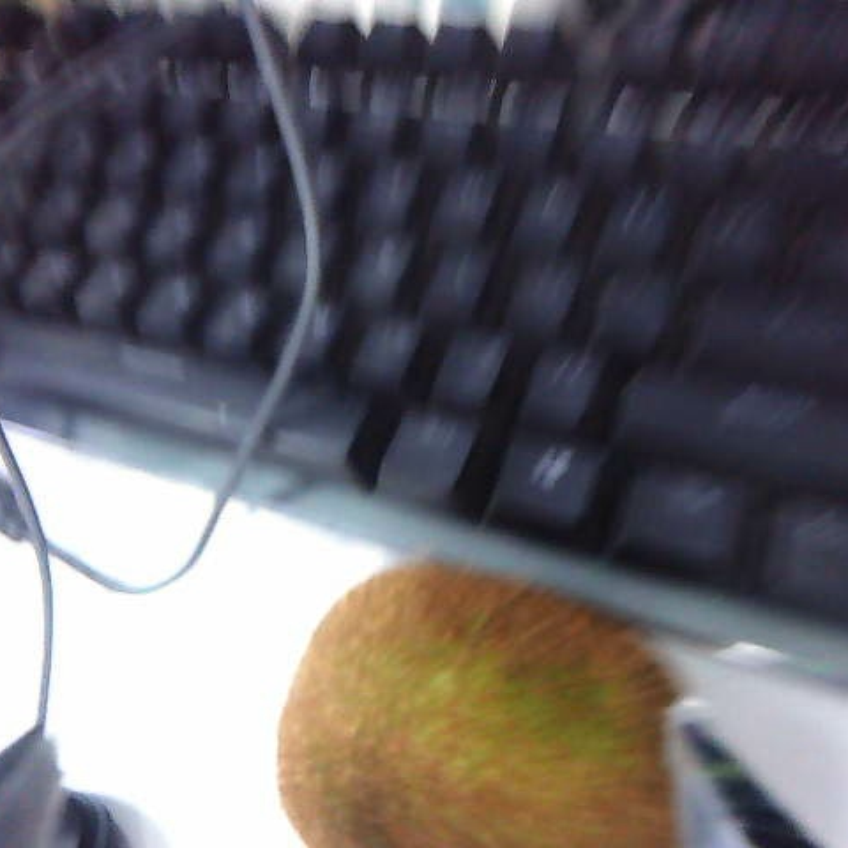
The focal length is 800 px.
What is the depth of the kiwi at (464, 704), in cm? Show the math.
Physical size: about 6.4 cm
Edges: (285, 704), (672, 704)
Apparent size = 672 - 285 = 387 px
Distance = focal length * physical size / apparent size = 800 * 6.4 / 387 = 13.2 cm
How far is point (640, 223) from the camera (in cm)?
16.3
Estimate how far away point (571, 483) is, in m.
0.147
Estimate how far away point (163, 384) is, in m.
0.180
